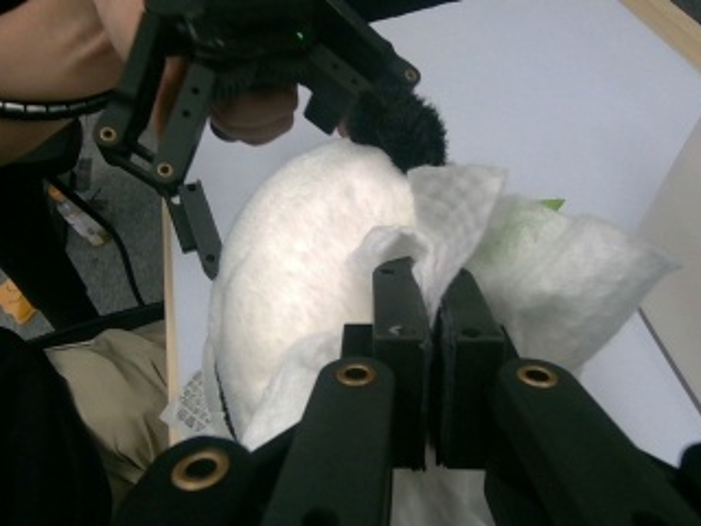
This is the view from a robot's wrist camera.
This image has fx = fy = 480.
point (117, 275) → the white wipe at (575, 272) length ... 1311 mm
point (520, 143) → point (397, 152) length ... 281 mm
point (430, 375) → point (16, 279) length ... 616 mm
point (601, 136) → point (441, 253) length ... 382 mm
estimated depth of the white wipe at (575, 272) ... 100 mm
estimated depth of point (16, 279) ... 557 mm
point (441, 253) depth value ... 98 mm
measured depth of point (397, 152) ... 170 mm
